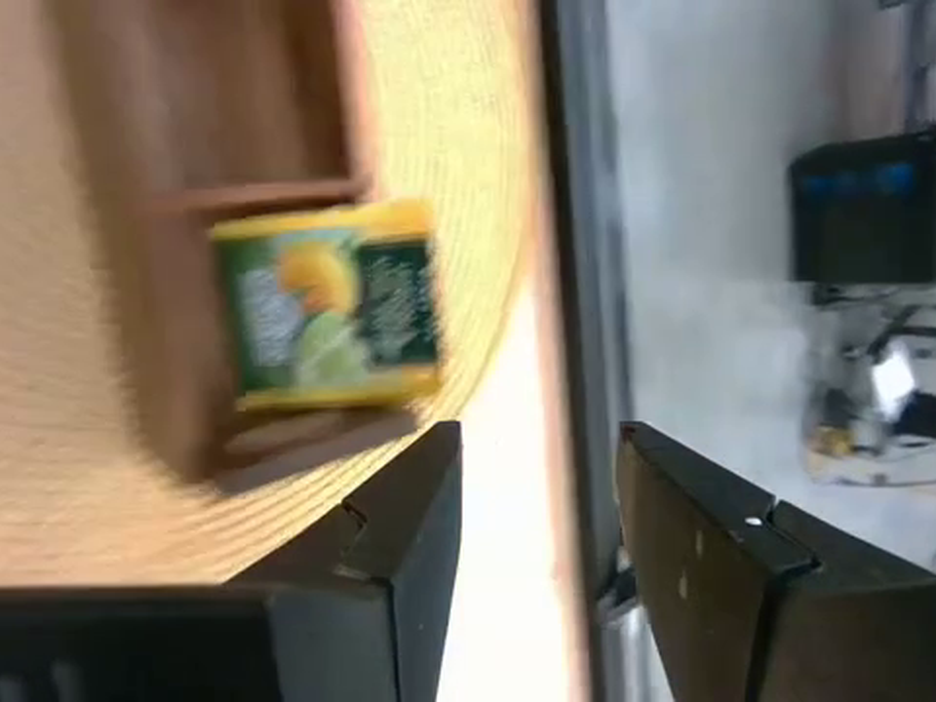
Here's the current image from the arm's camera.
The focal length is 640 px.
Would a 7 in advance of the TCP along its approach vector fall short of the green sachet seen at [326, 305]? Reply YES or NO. NO
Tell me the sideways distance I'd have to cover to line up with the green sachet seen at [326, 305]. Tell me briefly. Looks like 2.4 in to the left.
